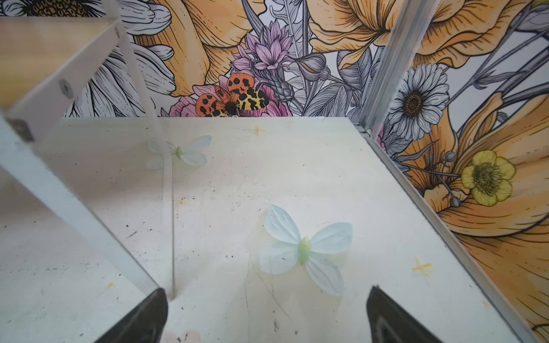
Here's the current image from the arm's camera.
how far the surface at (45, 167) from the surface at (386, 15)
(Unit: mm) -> about 479 mm
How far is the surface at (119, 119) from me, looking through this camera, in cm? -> about 37.6 cm
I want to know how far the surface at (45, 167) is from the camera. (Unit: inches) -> about 2.7 in
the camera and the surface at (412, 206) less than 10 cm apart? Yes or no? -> no
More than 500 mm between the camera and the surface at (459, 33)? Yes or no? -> no
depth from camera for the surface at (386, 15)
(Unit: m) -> about 0.372 m
